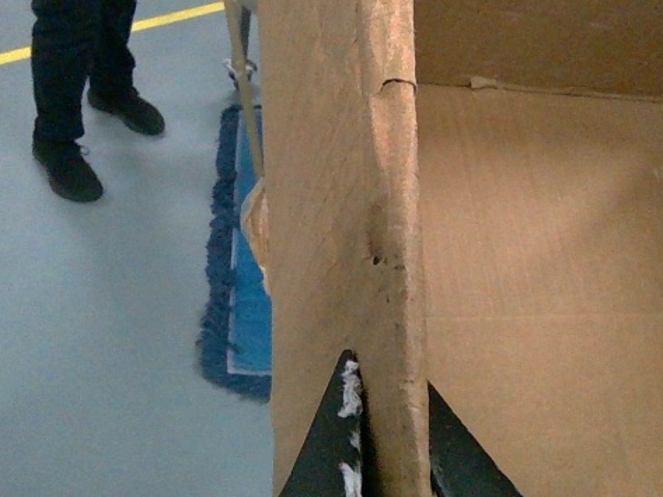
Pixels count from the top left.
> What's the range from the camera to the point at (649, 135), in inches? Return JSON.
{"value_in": 14.2}
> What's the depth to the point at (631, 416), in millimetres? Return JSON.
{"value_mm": 282}
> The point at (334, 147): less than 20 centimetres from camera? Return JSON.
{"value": true}
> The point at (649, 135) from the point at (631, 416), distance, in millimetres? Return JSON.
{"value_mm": 182}
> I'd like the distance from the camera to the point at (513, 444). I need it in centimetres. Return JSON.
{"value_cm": 26.2}
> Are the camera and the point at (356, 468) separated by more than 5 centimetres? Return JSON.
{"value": true}
